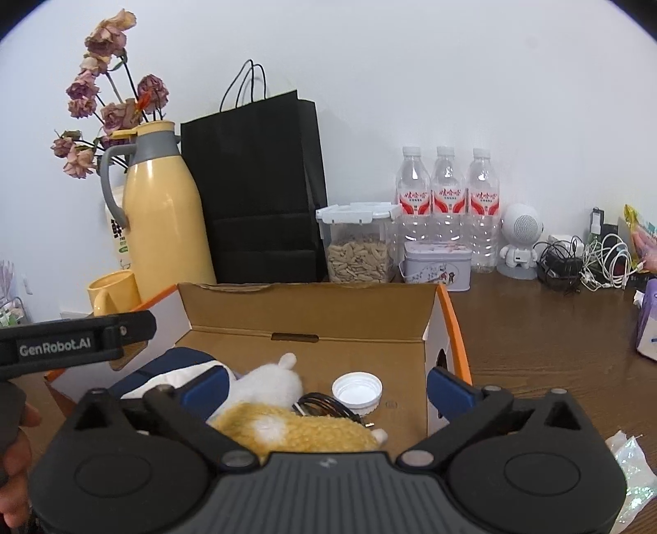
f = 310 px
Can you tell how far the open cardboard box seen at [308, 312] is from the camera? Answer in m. 0.338 metres
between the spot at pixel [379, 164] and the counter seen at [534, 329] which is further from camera the spot at pixel [379, 164]
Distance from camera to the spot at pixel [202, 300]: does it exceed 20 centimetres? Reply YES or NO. YES
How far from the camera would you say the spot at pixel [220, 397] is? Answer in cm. 11.8 centimetres
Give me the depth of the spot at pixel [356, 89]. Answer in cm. 46.6 centimetres
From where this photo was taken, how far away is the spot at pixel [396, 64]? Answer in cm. 42.8 centimetres
